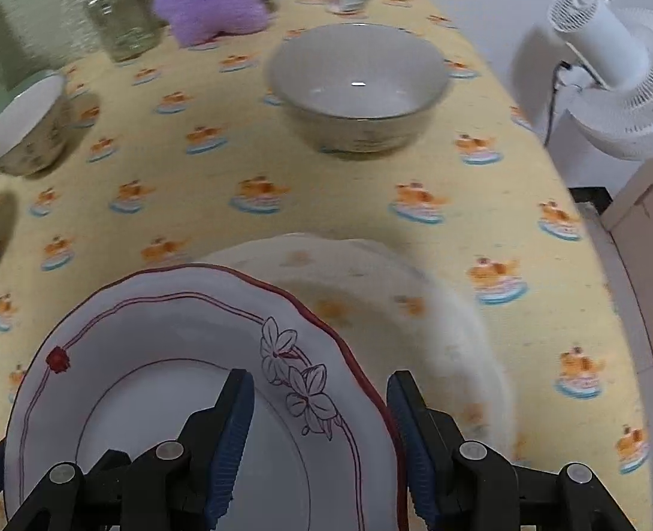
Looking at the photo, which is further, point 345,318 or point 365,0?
point 365,0

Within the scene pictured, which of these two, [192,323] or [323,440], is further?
[192,323]

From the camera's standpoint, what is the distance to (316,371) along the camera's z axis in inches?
4.24

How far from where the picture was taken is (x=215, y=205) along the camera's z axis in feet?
0.866

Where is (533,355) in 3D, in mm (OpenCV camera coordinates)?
(132, 55, 203)

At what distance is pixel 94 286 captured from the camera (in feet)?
0.791

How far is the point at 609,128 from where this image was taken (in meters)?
0.405

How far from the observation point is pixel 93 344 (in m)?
0.133

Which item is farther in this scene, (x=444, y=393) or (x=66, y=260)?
(x=66, y=260)

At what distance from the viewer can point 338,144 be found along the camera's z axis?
9.39 inches

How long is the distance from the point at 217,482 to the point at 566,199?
30.6 cm

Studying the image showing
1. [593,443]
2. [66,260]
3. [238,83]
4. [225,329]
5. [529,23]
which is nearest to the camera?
[225,329]

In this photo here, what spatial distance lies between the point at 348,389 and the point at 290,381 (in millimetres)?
22

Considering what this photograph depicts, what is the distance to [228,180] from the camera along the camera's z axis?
27.4 centimetres

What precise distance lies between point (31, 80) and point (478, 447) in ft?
2.179

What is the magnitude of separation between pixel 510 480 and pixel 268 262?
6.14 inches

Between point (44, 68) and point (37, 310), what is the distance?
0.461 meters

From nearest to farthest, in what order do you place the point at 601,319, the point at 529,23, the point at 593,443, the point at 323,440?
the point at 323,440
the point at 593,443
the point at 601,319
the point at 529,23

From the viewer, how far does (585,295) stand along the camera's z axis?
8.59 inches

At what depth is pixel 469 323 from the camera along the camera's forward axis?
0.598 feet

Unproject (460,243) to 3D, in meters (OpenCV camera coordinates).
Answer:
(0.091, -0.016, 0.240)

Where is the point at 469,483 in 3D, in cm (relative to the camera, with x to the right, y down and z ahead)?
(3.2, 4.7, 6.6)

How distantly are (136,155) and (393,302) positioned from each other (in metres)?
0.265
